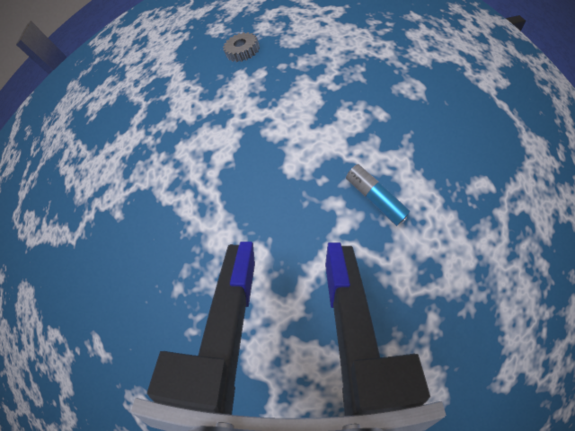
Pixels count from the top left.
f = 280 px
Prompt: what is distance of the battery at pixel [377, 195] to the camera
(Unit: centimeters)
Response: 18 centimetres.

Prompt: Tell me how far it is between the spot at pixel [548, 336] and the gear at pixel [243, 50]. (Unit: centimeters)
Response: 38 centimetres.

Prompt: Estimate the camera's range to the spot at pixel [57, 138]. (Unit: centimeters)
Response: 28 centimetres.

Prompt: the depth at the spot at pixel [548, 336]? (Unit: centimeters)
Response: 14 centimetres.

Prompt: What depth would a depth sensor at the camera report for the spot at pixel [11, 288]? (Unit: centimeters)
Response: 23 centimetres.

Prompt: Q: distance between the spot at pixel [350, 409] and the battery at pixel [377, 195]? (Unit: centimeters)
Response: 14 centimetres.

